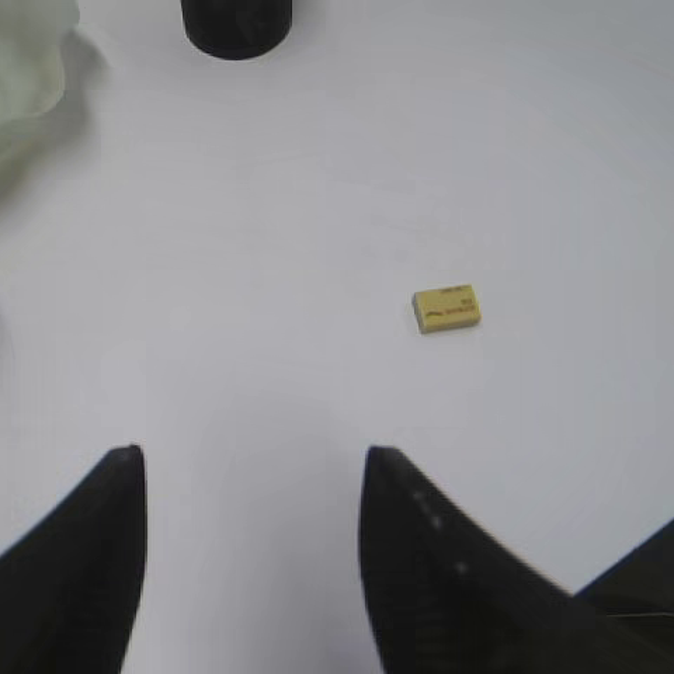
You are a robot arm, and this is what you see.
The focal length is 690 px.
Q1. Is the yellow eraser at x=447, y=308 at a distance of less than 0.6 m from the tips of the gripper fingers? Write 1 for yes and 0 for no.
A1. 1

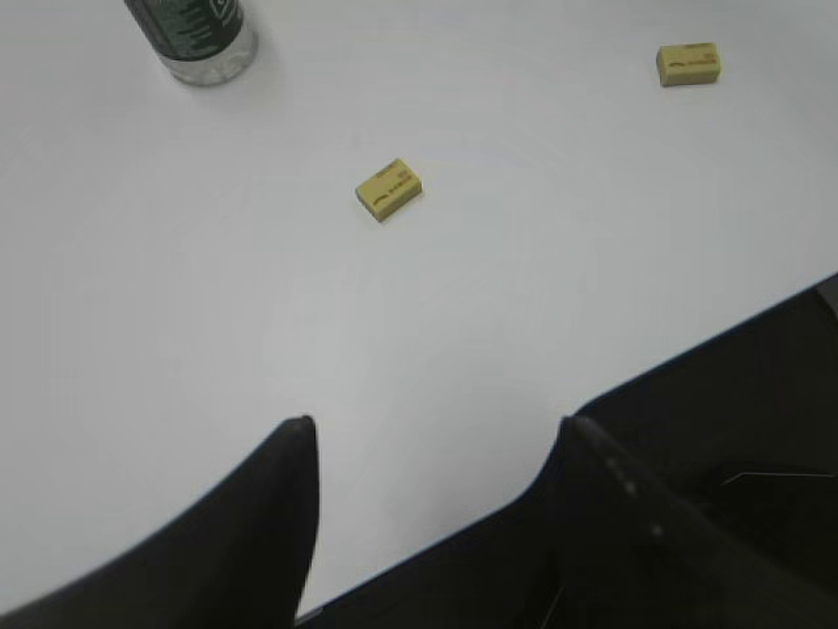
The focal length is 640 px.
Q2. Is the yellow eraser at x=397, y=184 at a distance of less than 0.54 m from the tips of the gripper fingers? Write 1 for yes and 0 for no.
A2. 1

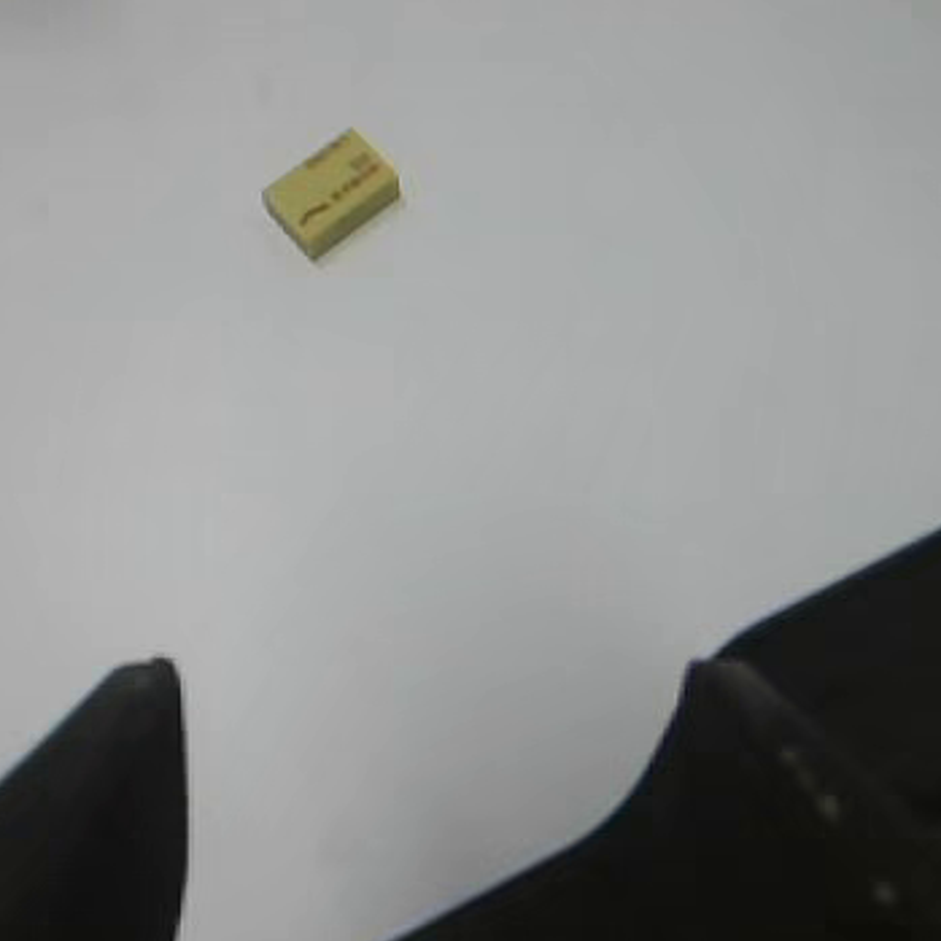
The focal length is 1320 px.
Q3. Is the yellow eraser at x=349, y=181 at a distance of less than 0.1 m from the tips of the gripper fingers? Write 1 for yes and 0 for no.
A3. 0

